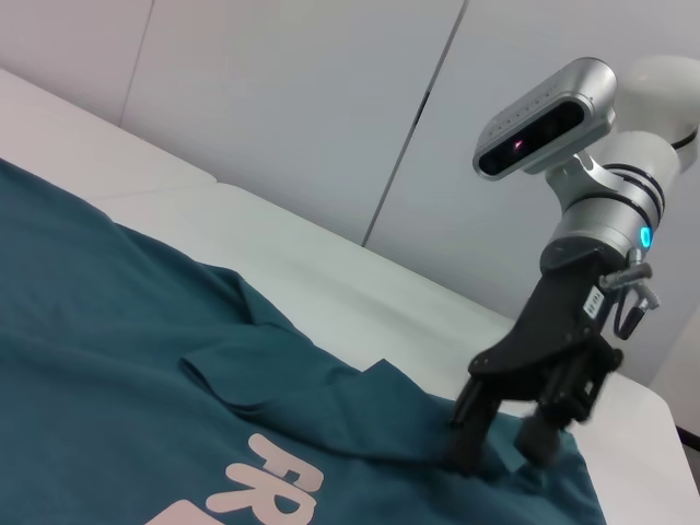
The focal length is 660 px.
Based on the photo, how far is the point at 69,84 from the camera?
953mm

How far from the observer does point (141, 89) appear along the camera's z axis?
0.920m

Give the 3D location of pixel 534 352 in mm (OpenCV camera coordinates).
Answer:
(107, 48, 376)

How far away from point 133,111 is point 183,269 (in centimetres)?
48.0

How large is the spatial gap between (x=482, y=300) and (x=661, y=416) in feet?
0.778

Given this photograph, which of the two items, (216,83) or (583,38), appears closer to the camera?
(583,38)

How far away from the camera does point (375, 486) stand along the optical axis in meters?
0.371

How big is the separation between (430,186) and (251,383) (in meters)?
0.471

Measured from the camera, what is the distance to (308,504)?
34.1 cm

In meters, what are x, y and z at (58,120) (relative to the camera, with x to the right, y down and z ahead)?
(-0.354, -0.183, 0.839)

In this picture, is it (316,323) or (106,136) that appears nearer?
(316,323)

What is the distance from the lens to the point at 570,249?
17.38 inches

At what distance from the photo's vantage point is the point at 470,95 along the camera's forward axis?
78.9 cm

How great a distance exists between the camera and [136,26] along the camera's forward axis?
0.901m

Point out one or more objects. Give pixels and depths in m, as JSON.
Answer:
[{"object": "cloth", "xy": [109, 383], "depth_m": 0.369}]

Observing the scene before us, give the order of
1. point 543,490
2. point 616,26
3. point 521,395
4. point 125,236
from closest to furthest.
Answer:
point 521,395
point 543,490
point 125,236
point 616,26

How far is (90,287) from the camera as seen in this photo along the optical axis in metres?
0.471

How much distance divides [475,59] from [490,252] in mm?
229
